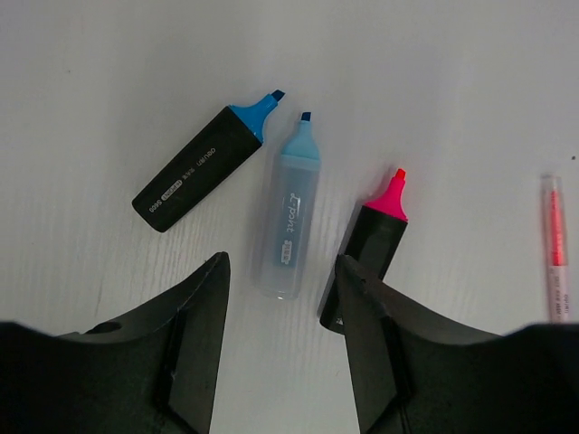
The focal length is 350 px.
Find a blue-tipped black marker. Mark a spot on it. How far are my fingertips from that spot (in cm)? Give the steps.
Where the fingertips would meet: pixel (286, 266), depth ≈ 14.9 cm
Blue-tipped black marker: pixel (230, 139), depth ≈ 18.1 cm
Ahead = object depth - fingertip depth = 18.1 - 14.9 = 3.2 cm
Right of the fingertips ≈ -2.9 cm
Down from the fingertips ≈ -6.1 cm
Total distance = √(ahead² + right² + down²) = √(3.2² + (-2.9)² + (-6.1)²) = 7.5 cm
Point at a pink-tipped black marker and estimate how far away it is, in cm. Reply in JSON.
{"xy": [381, 225], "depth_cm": 19.2}
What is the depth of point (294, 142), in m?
0.19
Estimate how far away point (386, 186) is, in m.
0.20
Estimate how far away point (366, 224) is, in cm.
19.3
